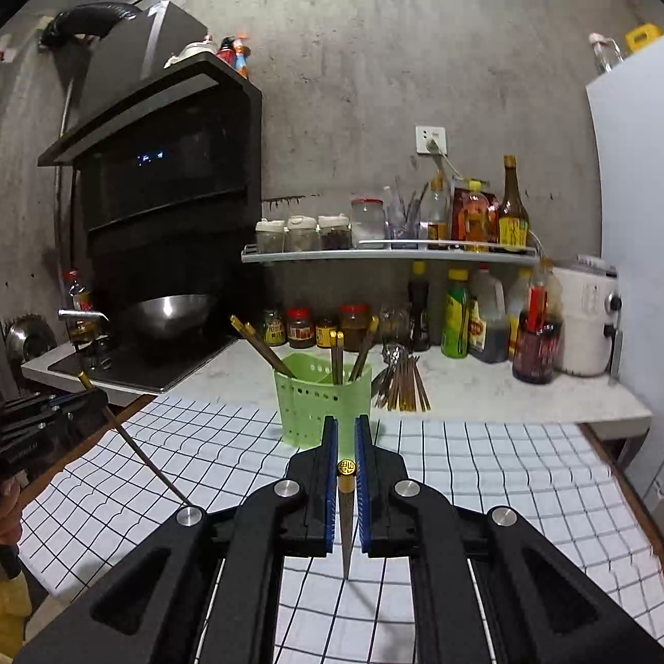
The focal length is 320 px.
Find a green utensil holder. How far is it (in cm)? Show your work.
Pixel: (308, 397)
Opposite edges: (277, 397), (369, 414)
Apparent size = √((369 − 277)² + (414 − 397)²) = 94 px
True size ≈ 14.1 cm
Depth = focal length × true size ÷ apparent size = 320 × 14.1 ÷ 94 = 48.0 cm
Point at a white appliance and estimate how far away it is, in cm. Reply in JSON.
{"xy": [591, 303], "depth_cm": 58.7}
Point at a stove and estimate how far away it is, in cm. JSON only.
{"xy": [140, 365], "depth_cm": 79.8}
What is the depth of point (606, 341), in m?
0.602
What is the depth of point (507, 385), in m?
0.667
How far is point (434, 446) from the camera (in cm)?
47.9
